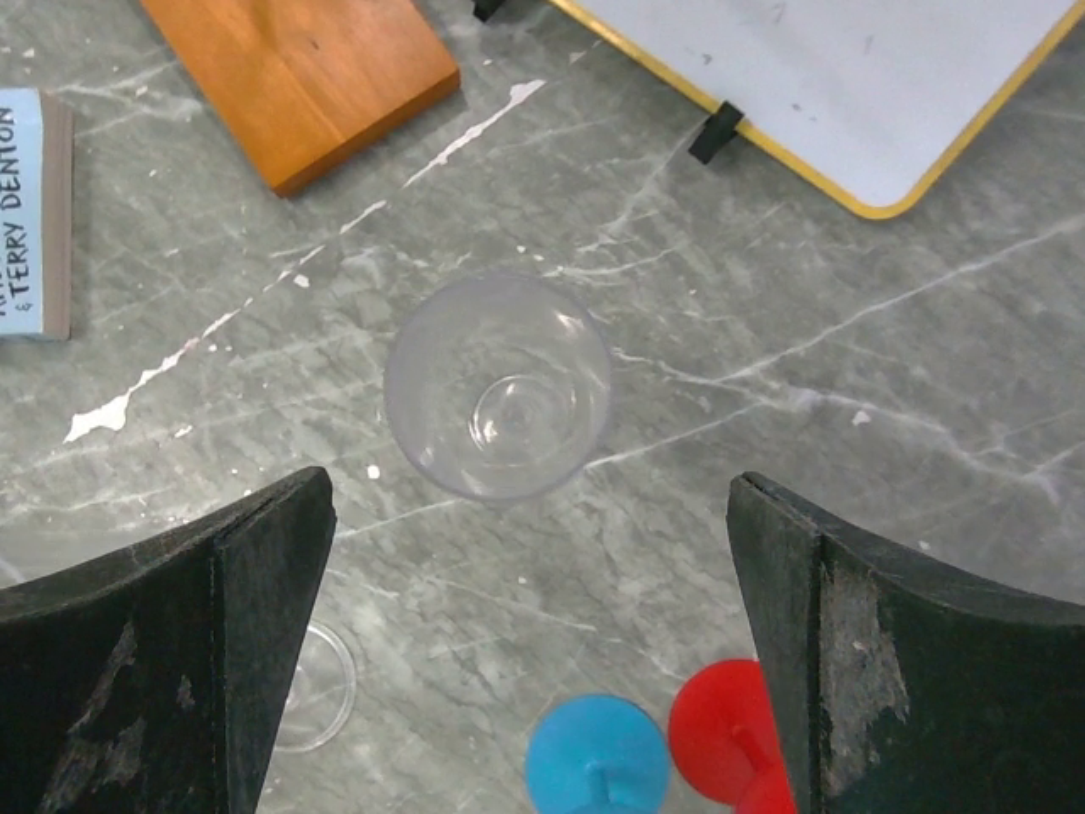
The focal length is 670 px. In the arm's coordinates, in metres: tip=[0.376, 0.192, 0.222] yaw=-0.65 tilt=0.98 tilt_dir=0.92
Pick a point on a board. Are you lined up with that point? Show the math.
Board: at (307, 80)
Spot straight below the gripper: (545, 473)
Error right in the picture ≈ -0.129 m
Error up in the picture ≈ 0.207 m
Picture right, in the arm's axes = (cos(yaw), sin(yaw)) = (cos(-0.65), sin(-0.65)) = (0.796, -0.605)
Picture up, in the arm's axes = (-sin(yaw), cos(yaw)) = (0.605, 0.796)
Move = error right × picture right + error up × picture up = -0.129 × (0.796, -0.605) + 0.207 × (0.605, 0.796) = (0.023, 0.243) m
New position = tip + move = (0.376, 0.192) + (0.023, 0.243) = (0.399, 0.435) m
Length of the move = √(0.023² + 0.243²) = 0.244 m
Lined up (within 0.02 m)? 0.244 ≥ 0.02, so no
